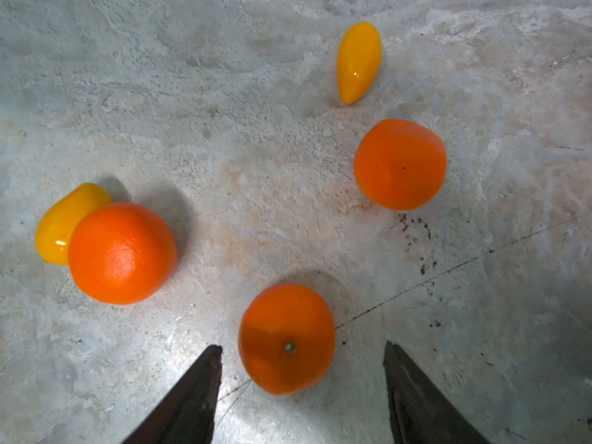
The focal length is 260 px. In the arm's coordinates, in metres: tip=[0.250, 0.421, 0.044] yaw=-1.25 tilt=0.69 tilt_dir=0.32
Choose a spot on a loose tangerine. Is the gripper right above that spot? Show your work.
Loose tangerine: at (288, 340)
Spot straight below the gripper: (299, 352)
Error right in the image ≈ -0.005 m
Error up in the image ≈ 0.005 m
Image right, in the arm's axes = (cos(yaw), sin(yaw)) = (cos(-1.25), sin(-1.25)) = (0.315, -0.949)
Image up, in the arm's axes = (-sin(yaw), cos(yaw)) = (0.949, 0.315)
Move = error right · image right + error up · image up = -0.005 · (0.315, -0.949) + 0.005 · (0.949, 0.315) = (0.003, 0.006) m
Target = tip + move = (0.250, 0.421) + (0.003, 0.006) = (0.253, 0.427) m
Distance to move = √(0.003² + 0.006²) = 0.007 m
Lined up (within 0.02 m)? 0.007 < 0.02, so yes
